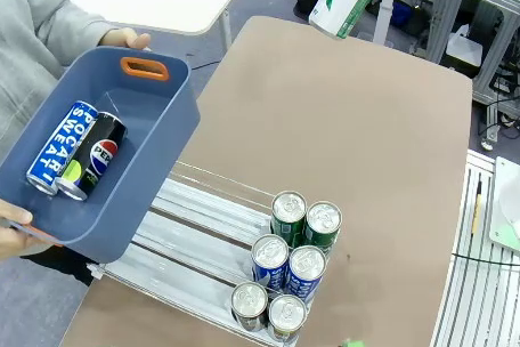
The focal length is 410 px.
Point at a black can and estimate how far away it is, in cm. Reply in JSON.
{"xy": [99, 146], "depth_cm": 51.4}
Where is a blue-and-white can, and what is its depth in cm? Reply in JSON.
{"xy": [49, 164], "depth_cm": 50.5}
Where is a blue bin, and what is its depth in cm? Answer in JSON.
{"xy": [140, 87], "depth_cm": 58.5}
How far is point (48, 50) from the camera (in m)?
0.656
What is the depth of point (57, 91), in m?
0.531
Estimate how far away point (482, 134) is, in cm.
176.1
